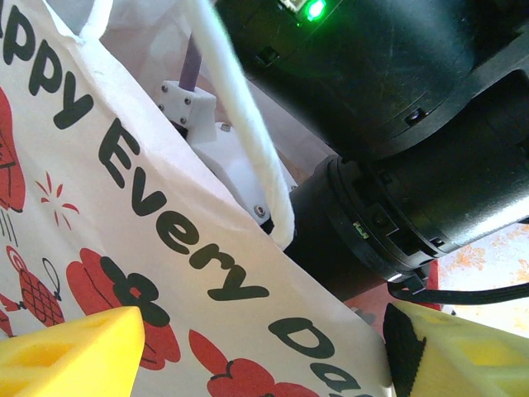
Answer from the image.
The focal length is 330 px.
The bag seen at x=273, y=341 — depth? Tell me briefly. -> 10.4 cm from the camera.
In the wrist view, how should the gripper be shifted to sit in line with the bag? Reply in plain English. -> Needs 0.3 cm to the right and 1.5 cm down to point at the bag.
